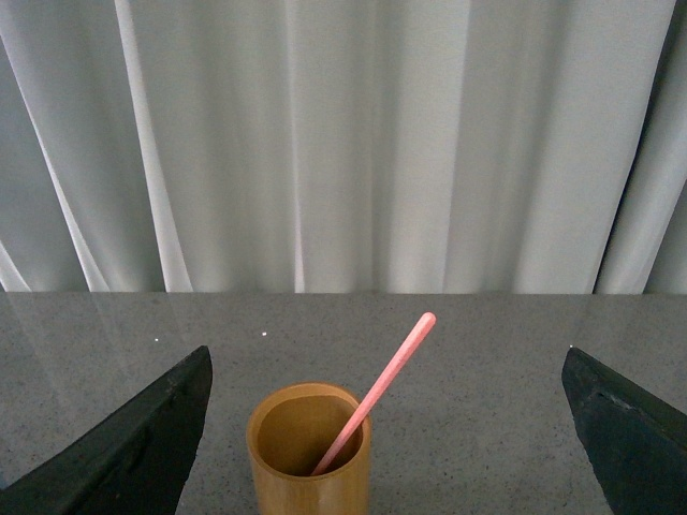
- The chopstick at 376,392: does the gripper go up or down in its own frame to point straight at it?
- Down
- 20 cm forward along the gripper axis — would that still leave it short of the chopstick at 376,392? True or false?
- False
